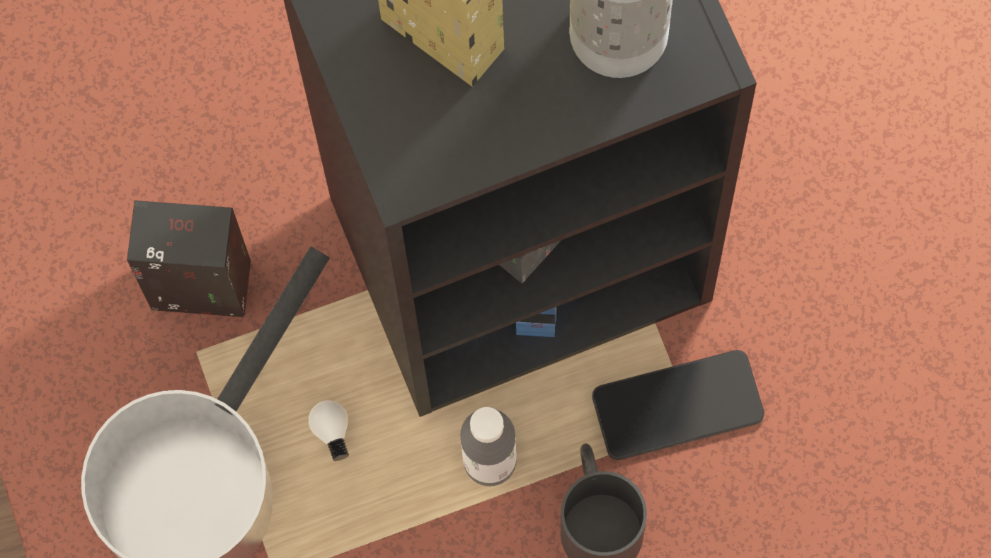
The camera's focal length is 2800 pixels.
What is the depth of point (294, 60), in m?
2.787
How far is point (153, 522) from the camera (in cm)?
265.0
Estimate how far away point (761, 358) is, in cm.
269.1
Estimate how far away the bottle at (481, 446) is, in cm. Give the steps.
Physical span ≈ 4.9 cm
Edge pixels: (461, 448), (515, 444)
Apparent span = √((515 − 461)² + (448 − 444)²) = 54 px
Distance from the camera = focal length × physical span / apparent span = 2800 × 4.9 / 54 = 254.1 cm
